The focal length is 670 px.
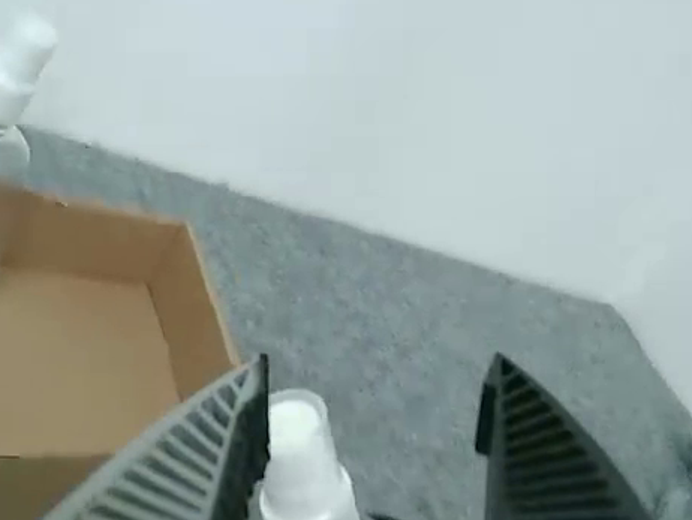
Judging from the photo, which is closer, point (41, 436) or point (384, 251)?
point (41, 436)

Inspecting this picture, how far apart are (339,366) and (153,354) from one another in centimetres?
14.6

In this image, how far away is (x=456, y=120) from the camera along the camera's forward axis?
0.687 m

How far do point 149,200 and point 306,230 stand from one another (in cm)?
14.3

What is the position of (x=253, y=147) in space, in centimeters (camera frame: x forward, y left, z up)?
(64.2, 8.7, 10.6)

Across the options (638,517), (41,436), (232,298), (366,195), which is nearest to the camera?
(638,517)

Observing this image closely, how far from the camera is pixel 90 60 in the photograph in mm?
543

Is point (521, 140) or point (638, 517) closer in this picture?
point (638, 517)

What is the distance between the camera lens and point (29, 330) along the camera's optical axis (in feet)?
1.310

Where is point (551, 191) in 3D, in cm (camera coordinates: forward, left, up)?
(78.9, -24.0, 8.0)

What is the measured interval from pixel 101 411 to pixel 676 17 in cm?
64.3

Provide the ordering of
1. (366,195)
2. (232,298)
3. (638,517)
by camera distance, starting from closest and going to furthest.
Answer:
(638,517) < (232,298) < (366,195)

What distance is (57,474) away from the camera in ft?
0.979

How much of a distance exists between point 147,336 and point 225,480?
361 millimetres

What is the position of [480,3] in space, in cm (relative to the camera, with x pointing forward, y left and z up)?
(60.9, -11.9, 22.8)

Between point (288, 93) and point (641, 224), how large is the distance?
52.0 centimetres

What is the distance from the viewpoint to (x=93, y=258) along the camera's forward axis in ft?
1.453

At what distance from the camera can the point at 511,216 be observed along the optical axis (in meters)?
0.796

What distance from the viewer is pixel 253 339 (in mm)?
488

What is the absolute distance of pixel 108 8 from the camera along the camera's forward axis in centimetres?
51.8

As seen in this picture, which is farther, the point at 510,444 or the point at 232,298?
the point at 232,298

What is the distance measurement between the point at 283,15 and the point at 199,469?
52.4 cm

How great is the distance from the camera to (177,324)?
43.7cm
